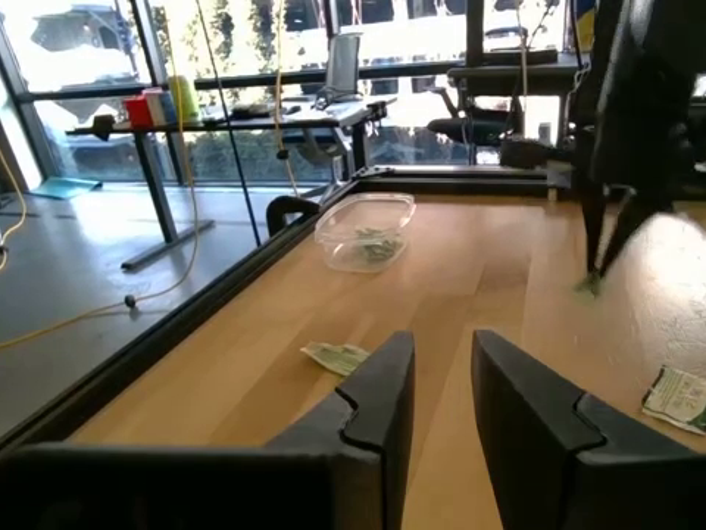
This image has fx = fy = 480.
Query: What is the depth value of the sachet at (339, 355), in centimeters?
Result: Around 38.9 cm
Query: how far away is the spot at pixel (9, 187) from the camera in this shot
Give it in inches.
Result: Around 155.3 in
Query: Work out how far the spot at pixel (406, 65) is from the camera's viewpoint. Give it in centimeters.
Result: Around 293.5 cm
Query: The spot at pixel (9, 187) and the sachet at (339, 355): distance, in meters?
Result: Around 4.521 m
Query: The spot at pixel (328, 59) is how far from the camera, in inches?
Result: Around 110.6 in
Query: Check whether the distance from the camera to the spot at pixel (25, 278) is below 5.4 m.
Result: Yep
